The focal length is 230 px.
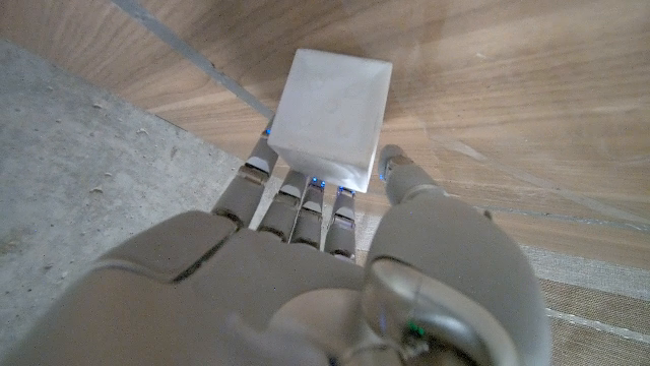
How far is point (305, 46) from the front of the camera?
0.383ft

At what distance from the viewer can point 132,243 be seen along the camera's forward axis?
60 mm

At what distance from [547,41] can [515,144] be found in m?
0.082

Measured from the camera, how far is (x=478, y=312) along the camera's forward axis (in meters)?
0.044

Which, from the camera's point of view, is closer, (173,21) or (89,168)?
(173,21)

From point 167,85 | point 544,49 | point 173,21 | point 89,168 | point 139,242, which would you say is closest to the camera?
point 139,242

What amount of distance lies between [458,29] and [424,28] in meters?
0.013

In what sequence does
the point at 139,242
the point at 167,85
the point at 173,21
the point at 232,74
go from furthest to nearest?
1. the point at 167,85
2. the point at 232,74
3. the point at 173,21
4. the point at 139,242

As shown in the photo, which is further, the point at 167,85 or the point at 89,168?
the point at 89,168

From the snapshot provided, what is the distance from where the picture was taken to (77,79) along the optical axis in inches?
10.15

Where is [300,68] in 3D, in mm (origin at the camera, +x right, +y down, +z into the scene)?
(-14, -54, 108)

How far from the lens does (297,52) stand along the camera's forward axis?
0.112 metres

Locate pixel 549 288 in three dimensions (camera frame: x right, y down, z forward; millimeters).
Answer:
(414, 168, 423)

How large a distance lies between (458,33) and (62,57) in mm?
339

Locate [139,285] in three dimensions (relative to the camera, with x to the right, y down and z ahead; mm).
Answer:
(-44, 20, 52)

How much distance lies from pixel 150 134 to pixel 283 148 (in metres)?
0.321

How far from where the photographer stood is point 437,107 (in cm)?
13.6

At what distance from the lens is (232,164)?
42.5 cm

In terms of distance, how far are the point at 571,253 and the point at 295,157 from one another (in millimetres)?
556

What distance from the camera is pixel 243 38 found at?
0.413 ft

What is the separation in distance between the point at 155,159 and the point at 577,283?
0.730m

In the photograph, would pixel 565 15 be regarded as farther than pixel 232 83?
No

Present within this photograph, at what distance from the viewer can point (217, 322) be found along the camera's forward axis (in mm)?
51
